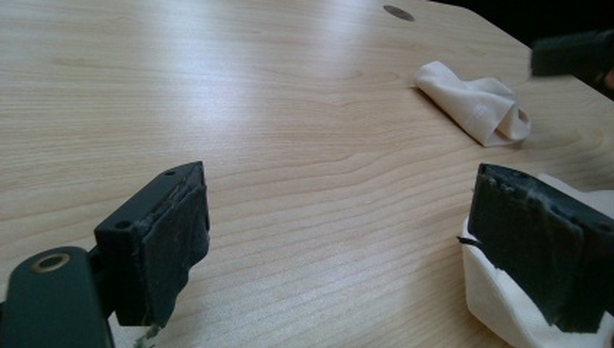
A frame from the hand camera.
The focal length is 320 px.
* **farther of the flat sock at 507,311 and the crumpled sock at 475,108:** crumpled sock
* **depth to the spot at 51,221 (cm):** 11.5
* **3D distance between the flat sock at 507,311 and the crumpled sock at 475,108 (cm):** 18.6
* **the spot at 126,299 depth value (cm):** 6.4
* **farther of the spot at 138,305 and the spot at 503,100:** spot at 503,100
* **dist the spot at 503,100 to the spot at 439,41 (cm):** 20.3
